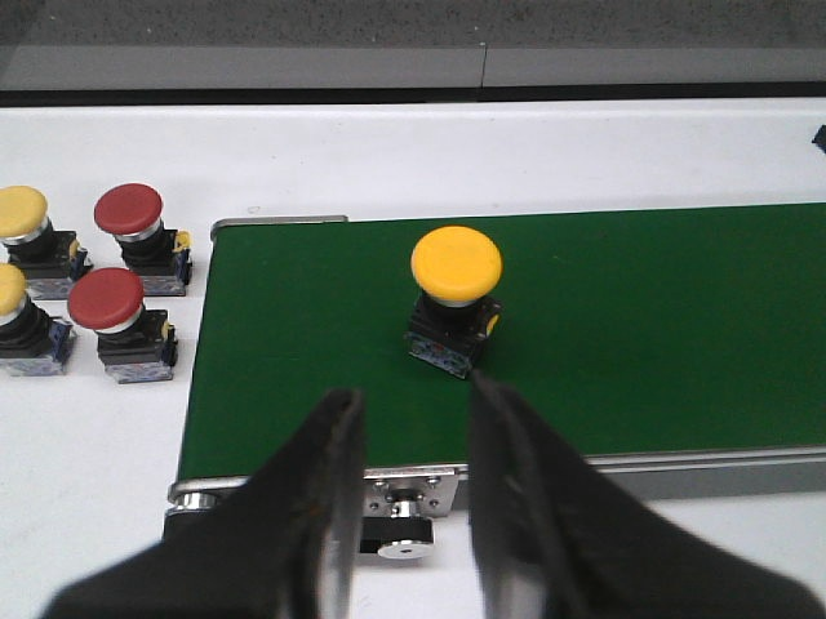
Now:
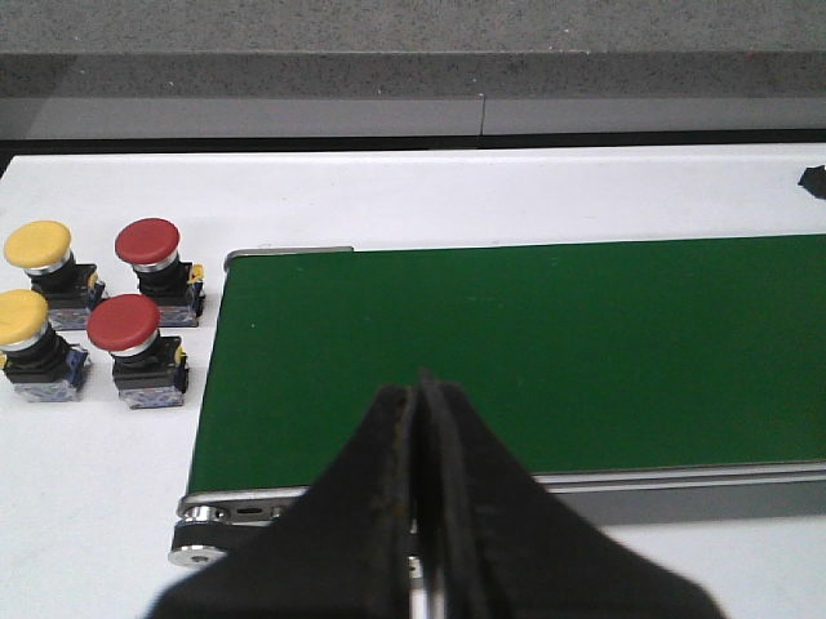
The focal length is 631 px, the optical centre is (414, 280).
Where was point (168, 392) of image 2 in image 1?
[156, 367]
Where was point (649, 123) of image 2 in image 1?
[660, 74]
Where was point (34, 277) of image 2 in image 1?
[10, 247]
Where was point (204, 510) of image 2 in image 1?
[195, 497]
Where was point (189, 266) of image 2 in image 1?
[174, 233]
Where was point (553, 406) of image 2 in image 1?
[556, 388]
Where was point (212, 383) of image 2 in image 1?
[200, 364]
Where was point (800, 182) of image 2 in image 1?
[814, 140]
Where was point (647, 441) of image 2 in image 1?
[652, 425]
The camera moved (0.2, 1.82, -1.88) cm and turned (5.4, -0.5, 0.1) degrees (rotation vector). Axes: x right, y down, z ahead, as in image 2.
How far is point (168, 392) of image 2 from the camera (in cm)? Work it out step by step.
Match in image 1: (156, 367)
Lens distortion: small
With the camera's turn undone = (156, 367) rotated by (-5.4, 0.5, -0.1) degrees = (158, 429)
Shift in y = 429 - 392 = 37 px
Pixels from centre = 429 - 280 = 149 px
Depth = (focal length * move down - pixels from centre * move ahead) / shift = (631 * 1.82 - 149 * (-1.88)) / 37 = (1148.42 - (-280.12)) / 37 = 1428.54 / 37 = 38.6 cm
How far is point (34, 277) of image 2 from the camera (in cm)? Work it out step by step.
Match in image 1: (10, 247)
Lens distortion: small
With the camera's turn undone = (10, 247) rotated by (-5.4, 0.5, -0.1) degrees = (18, 307)
Shift in y = 307 - 277 = 30 px
Pixels from centre = 307 - 280 = 27 px
Depth = (focal length * move down - pixels from centre * move ahead) / shift = (631 * 1.82 - 27 * (-1.88)) / 30 = (1148.42 - (-50.76)) / 30 = 1199.18 / 30 = 40.0 cm
